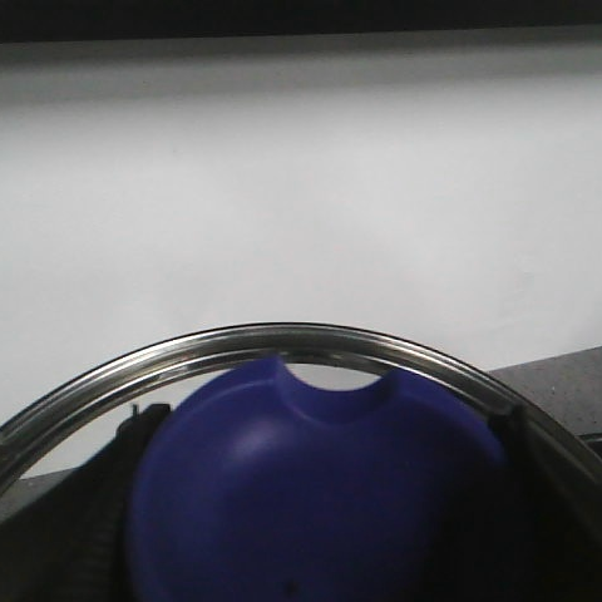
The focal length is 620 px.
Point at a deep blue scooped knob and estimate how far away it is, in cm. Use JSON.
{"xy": [281, 489], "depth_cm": 9.6}
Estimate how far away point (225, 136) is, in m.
0.351
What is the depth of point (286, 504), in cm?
9.5
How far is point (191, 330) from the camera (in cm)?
41.7
